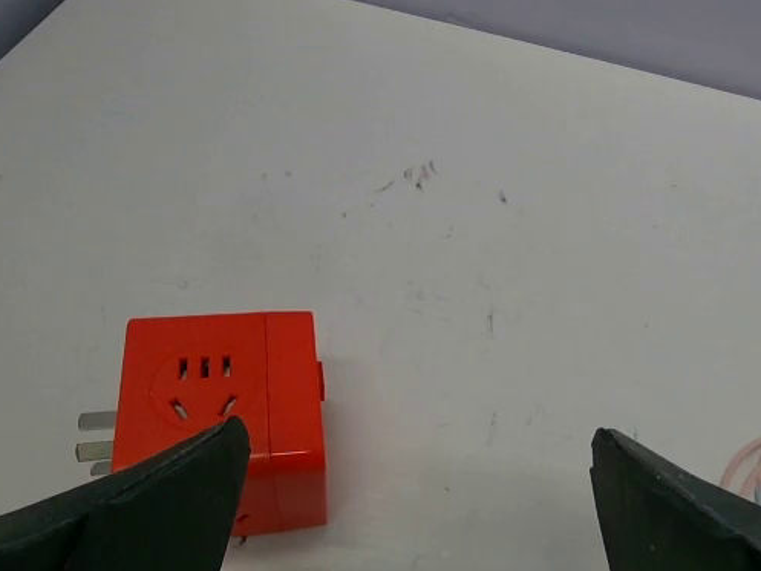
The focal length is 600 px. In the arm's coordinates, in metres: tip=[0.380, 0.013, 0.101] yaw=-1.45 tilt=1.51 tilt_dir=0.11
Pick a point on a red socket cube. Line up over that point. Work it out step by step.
Red socket cube: at (193, 388)
Spot straight below the gripper: (387, 555)
Error right in the picture ≈ -0.066 m
Error up in the picture ≈ 0.028 m
Picture right, in the arm's axes = (cos(yaw), sin(yaw)) = (cos(-1.45), sin(-1.45)) = (0.121, -0.993)
Picture up, in the arm's axes = (-sin(yaw), cos(yaw)) = (0.993, 0.121)
Move = error right × picture right + error up × picture up = -0.066 × (0.121, -0.993) + 0.028 × (0.993, 0.121) = (0.020, 0.069) m
Target = tip + move = (0.380, 0.013) + (0.020, 0.069) = (0.400, 0.082) m
Distance to move = √(0.020² + 0.069²) = 0.072 m
Lined up before the move (within 0.02 m)? 0.072 ≥ 0.02, so no
